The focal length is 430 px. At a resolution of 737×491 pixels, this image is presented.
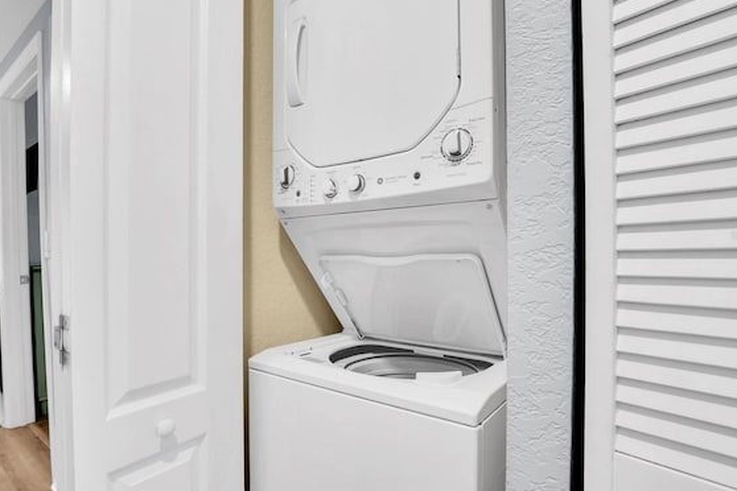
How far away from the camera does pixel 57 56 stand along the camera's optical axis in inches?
44.1

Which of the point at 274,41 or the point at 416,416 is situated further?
the point at 274,41

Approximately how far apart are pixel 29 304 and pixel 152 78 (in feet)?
11.2

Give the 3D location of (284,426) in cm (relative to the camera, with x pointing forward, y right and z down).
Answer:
(135, -26, 56)

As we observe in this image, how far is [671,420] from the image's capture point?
612mm

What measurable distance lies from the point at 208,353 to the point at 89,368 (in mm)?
324

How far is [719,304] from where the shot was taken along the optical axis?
0.57 meters

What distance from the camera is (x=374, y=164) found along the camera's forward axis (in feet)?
4.14

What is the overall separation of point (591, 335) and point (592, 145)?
0.29 metres

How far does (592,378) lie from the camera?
68 cm

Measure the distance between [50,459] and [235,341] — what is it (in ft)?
8.43

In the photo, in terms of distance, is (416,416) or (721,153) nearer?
(721,153)

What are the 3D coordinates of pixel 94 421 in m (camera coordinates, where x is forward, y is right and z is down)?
(1.09, -0.69, 0.44)

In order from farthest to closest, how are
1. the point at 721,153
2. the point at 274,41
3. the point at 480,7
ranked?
the point at 274,41 → the point at 480,7 → the point at 721,153

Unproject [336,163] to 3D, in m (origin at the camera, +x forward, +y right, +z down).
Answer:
(1.36, -0.10, -0.26)

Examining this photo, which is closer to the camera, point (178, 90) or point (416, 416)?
point (416, 416)

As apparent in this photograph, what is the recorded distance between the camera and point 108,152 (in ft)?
3.66

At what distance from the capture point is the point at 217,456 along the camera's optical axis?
136 centimetres

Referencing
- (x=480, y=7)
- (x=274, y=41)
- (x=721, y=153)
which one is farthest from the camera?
(x=274, y=41)

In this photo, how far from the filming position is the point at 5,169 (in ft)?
11.3

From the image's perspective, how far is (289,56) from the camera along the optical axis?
4.86 feet

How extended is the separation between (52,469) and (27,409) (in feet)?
3.79

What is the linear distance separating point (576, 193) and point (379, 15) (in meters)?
0.84
